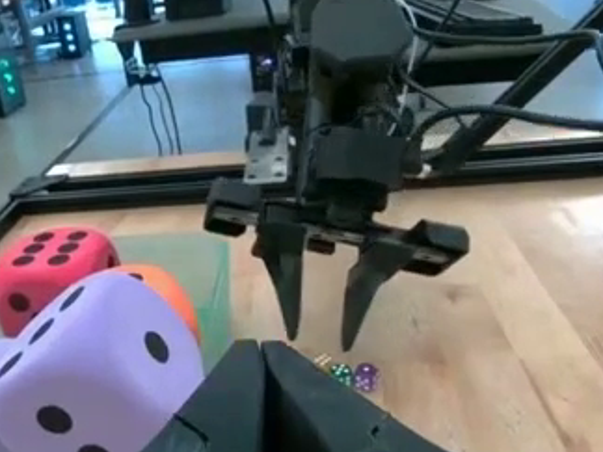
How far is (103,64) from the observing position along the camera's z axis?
16.824 ft

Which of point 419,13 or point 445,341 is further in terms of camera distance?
point 419,13

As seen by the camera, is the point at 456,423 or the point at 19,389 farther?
the point at 456,423

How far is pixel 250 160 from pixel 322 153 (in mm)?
367

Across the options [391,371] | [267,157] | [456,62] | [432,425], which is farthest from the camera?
[456,62]

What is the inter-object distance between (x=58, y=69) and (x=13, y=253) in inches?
205.45

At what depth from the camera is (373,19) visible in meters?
0.401

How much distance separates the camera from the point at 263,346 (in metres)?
0.103

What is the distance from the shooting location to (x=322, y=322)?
48.4 centimetres

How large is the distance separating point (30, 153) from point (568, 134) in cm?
332.2

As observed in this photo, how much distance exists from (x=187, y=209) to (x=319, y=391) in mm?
625

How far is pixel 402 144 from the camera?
39.1cm

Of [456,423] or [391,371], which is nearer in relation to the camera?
[456,423]

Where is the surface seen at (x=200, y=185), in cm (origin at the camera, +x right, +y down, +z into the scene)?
(-12.4, -4.9, 72.1)

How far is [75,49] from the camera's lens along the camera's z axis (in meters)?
5.117

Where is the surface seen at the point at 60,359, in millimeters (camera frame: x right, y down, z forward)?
(-107, 59, 252)

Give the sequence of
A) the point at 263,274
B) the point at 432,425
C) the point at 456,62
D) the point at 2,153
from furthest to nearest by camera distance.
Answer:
the point at 2,153 → the point at 456,62 → the point at 263,274 → the point at 432,425

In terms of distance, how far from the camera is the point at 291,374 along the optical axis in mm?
89

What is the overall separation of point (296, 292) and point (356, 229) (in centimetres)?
6.2

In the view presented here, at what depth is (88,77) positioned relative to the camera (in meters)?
5.026

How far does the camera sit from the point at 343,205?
41.9cm

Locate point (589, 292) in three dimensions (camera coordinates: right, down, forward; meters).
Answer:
(0.221, 0.053, 0.509)
